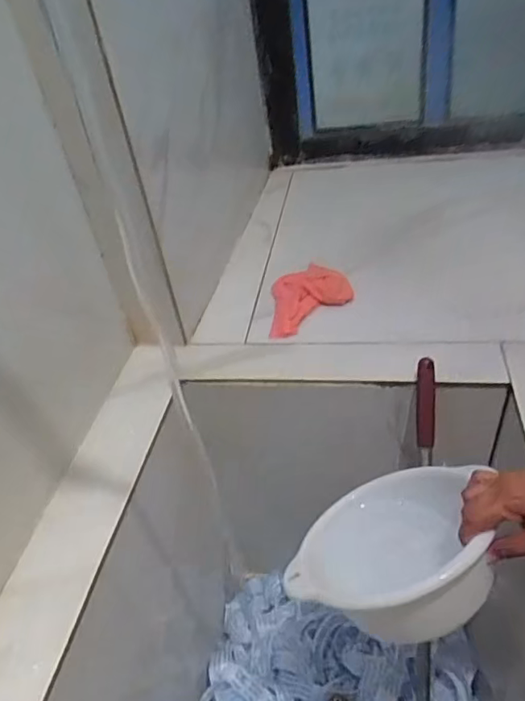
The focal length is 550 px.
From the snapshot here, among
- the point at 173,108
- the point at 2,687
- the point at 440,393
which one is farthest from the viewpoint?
the point at 173,108

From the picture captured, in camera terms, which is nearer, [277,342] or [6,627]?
[6,627]

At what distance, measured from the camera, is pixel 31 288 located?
561 millimetres

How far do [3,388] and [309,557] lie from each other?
346mm

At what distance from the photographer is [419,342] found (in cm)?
69.3

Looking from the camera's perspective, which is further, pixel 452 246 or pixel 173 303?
pixel 452 246

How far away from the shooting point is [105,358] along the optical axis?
2.145 feet

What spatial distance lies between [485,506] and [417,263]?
1.672 ft

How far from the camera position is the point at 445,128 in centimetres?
107.7

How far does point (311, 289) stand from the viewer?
787mm

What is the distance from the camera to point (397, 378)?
65.0 centimetres

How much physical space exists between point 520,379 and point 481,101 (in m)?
0.65

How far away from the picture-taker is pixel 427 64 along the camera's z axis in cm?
101.3

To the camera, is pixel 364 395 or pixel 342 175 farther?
pixel 342 175

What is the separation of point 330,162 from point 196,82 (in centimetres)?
40.0

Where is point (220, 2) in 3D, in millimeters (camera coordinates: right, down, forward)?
(-77, -632, 993)

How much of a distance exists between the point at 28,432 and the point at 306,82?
1.08 m

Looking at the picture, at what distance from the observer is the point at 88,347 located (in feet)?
2.06

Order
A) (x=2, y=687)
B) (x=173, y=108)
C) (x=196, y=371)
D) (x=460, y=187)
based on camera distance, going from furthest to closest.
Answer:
(x=173, y=108)
(x=460, y=187)
(x=196, y=371)
(x=2, y=687)

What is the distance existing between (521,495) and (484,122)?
84.9cm

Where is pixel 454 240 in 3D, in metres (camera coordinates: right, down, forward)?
(0.316, -0.181, 0.897)

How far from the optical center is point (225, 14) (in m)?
1.02

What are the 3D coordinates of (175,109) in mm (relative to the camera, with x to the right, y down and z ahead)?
(-213, -585, 1328)
